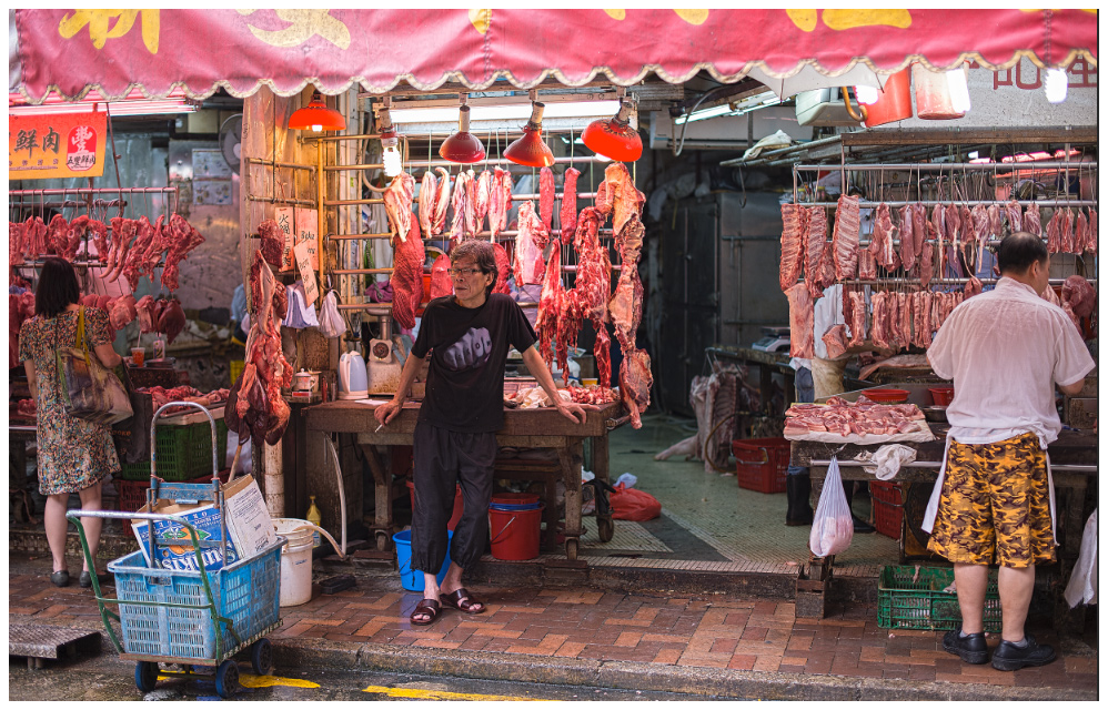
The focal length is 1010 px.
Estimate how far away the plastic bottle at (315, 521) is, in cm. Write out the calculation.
Edges: (312, 495), (316, 546)
Real size ≈ 37.4 cm
Size in pixels = √((316 - 312)² + (546 - 495)²) = 51 px
Depth = focal length × real size / size in pixels = 1010 × 37.4 / 51 = 740.7 cm
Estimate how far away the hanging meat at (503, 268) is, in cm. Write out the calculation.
Edges: (500, 243), (500, 293)
Real size ≈ 35.9 cm
Size in pixels = 293 - 243 = 50 px
Depth = focal length × real size / size in pixels = 1010 × 35.9 / 50 = 725.2 cm
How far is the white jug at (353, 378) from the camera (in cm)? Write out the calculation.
Edges: (351, 351), (354, 399)
Real size ≈ 35.6 cm
Size in pixels = √((354 - 351)² + (399 - 351)²) = 48 px
Depth = focal length × real size / size in pixels = 1010 × 35.6 / 48 = 749.1 cm
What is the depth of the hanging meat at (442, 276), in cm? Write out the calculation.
Edges: (440, 254), (441, 297)
Real size ≈ 31.3 cm
Size in pixels = √((441 - 440)² + (297 - 254)²) = 43 px
Depth = focal length × real size / size in pixels = 1010 × 31.3 / 43 = 735.2 cm
